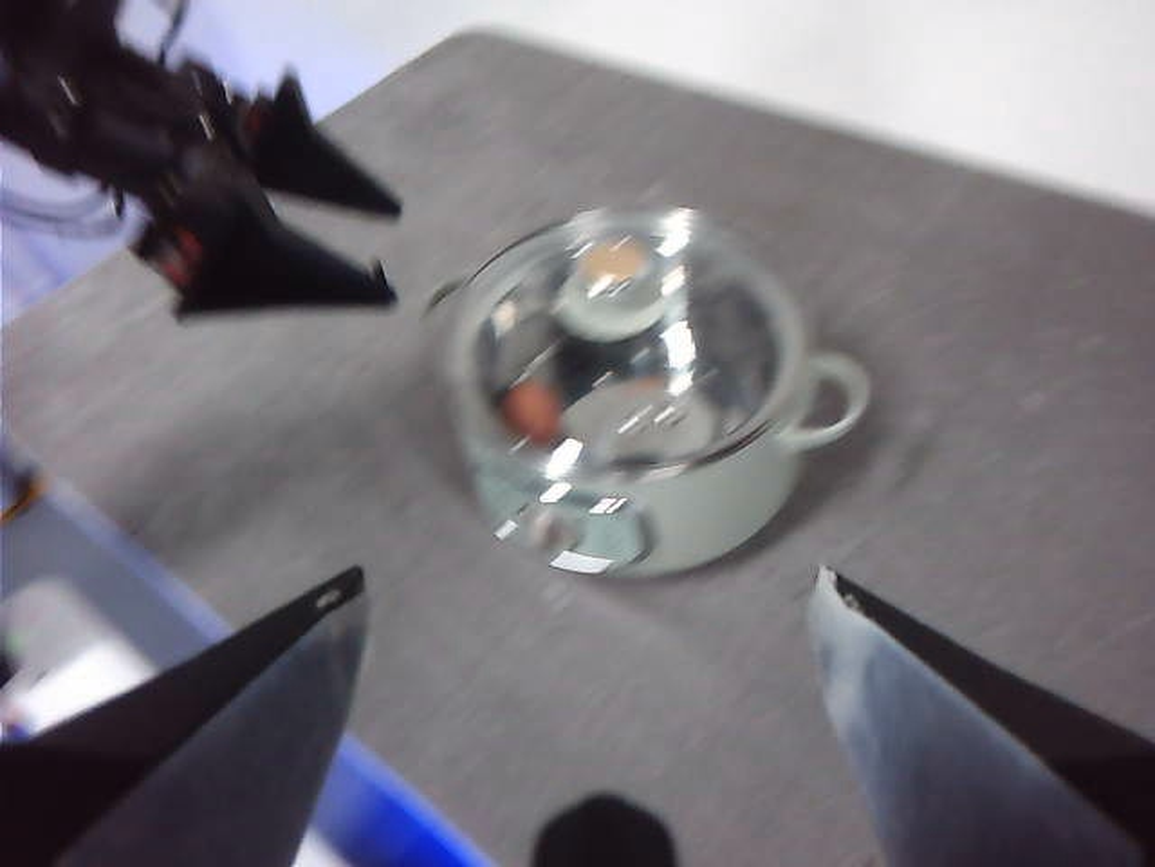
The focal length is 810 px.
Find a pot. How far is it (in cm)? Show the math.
Position in the image: (632, 425)
Opposite edges: (564, 220), (729, 551)
Size in pixels = √((729 − 564)² + (551 − 220)²) = 370 px
Real size ≈ 25.9 cm
Depth = focal length × real size ÷ size in pixels = 810 × 25.9 ÷ 370 = 56.7 cm
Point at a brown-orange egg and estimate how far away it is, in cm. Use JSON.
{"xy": [529, 412], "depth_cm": 61.0}
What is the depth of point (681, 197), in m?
0.82
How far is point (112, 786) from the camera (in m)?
0.07
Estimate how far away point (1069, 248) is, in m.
0.72
